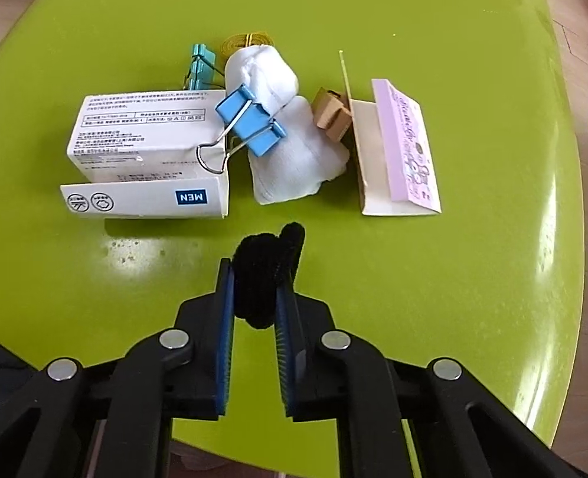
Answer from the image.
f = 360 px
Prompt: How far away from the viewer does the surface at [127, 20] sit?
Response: Approximately 18.4 cm.

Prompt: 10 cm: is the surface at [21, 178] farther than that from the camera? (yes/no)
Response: Yes.

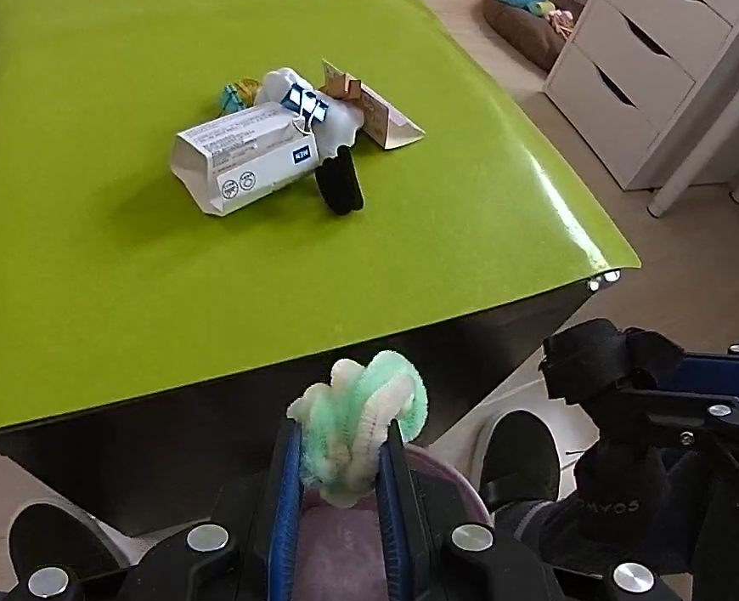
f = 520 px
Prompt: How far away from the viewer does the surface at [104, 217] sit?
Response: Approximately 26.3 cm.

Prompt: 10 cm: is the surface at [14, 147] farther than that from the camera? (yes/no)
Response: Yes.

